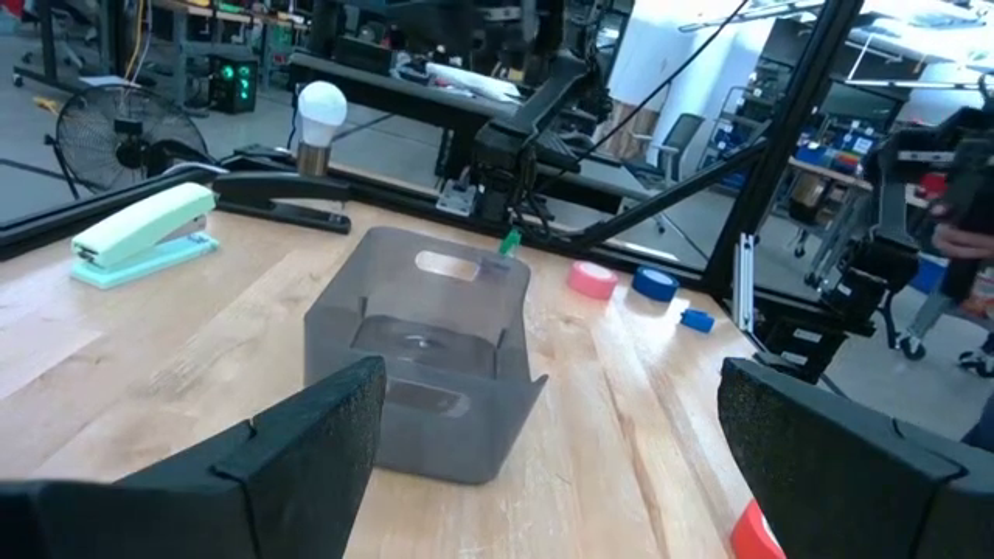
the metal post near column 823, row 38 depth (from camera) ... 63.7 cm
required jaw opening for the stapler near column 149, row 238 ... 5.5 cm
